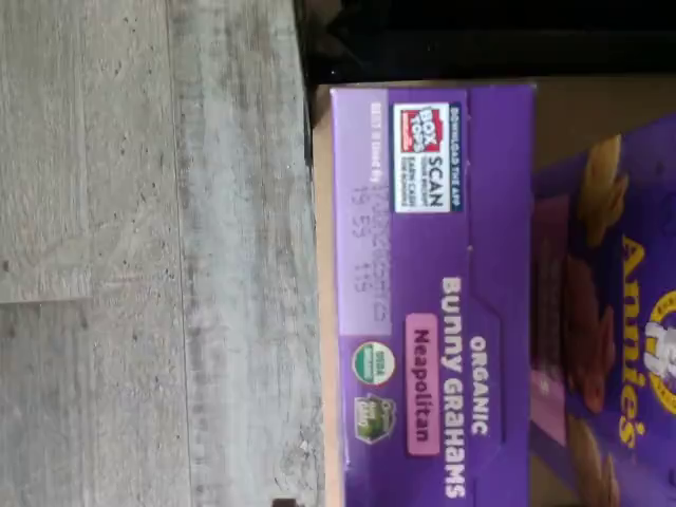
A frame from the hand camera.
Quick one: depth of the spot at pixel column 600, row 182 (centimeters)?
23.0 cm

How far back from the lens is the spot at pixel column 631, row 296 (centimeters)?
20.4 cm

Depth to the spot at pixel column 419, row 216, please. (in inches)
5.7 in

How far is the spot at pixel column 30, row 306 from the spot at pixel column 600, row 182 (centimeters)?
34.7 cm

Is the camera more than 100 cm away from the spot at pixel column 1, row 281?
no

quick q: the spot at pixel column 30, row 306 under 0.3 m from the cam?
no

